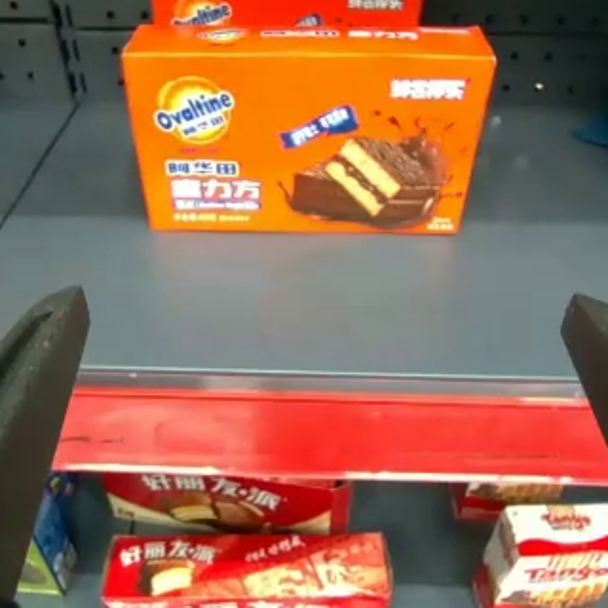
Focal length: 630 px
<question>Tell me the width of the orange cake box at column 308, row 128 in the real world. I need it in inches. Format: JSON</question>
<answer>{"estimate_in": 4.2}</answer>
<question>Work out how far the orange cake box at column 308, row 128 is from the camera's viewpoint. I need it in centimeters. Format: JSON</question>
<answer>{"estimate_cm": 33.3}</answer>
